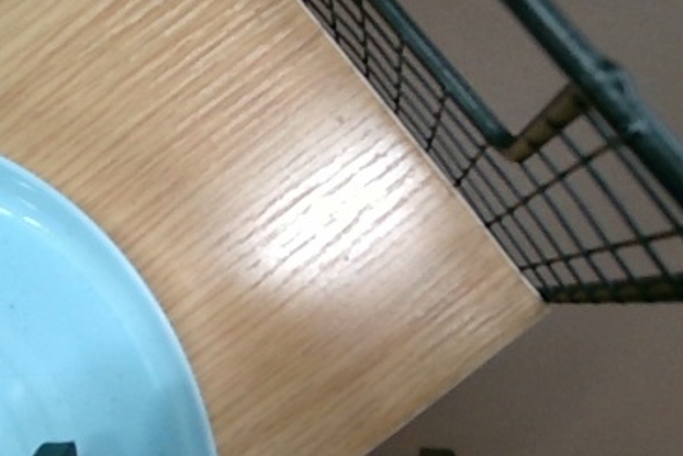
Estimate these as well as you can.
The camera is 6.8 in above the shelf.
